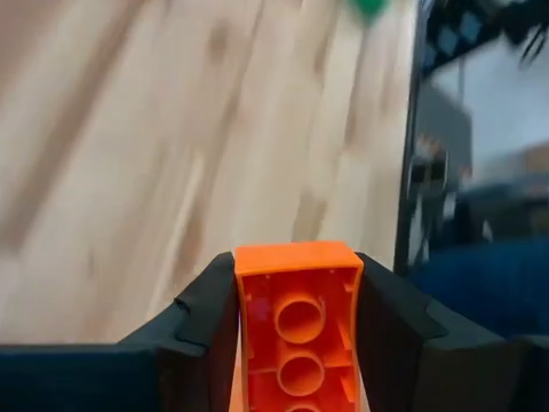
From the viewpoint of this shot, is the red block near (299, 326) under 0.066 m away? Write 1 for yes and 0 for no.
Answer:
0
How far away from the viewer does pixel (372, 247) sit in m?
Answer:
The camera depth at pixel (372, 247) is 0.381 m.
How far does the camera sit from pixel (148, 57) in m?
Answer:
The distance from the camera to pixel (148, 57) comes out to 0.279 m.
